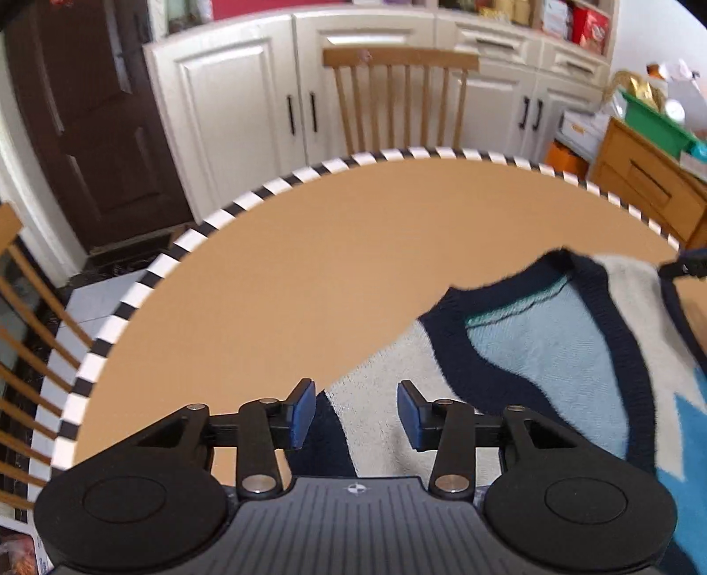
What's the z-distance of the spot at (570, 452) from the camera?
a. 64 mm
b. 138 mm
a. 64 mm
Find out if the spot at (275, 80) is farther than 2000 mm from the camera
a. Yes
b. No
b. No
Tell me the distance from the camera to the spot at (540, 119).
a. 504 mm
b. 2256 mm
c. 1066 mm
d. 4773 mm
c. 1066 mm
